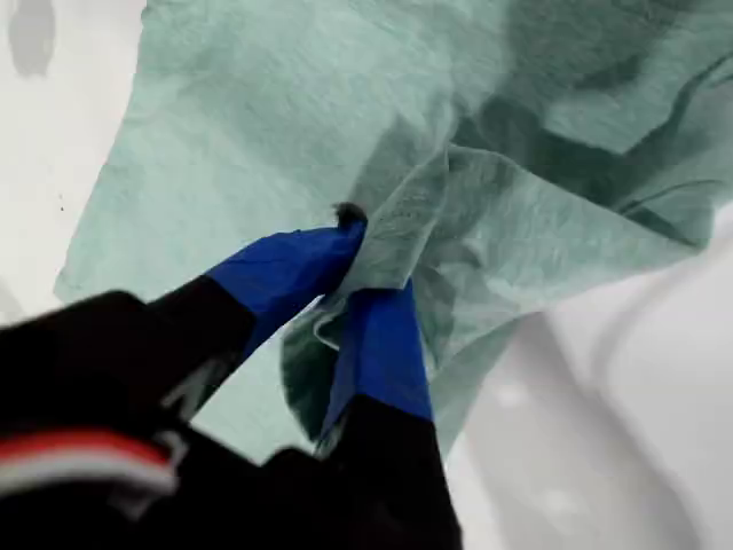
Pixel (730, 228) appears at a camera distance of 6.7 inches.
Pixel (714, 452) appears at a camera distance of 7.3 inches.
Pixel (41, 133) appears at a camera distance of 14.3 inches.
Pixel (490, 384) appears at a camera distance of 8.7 inches.
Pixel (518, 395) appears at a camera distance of 8.5 inches.
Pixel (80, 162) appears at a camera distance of 13.6 inches.
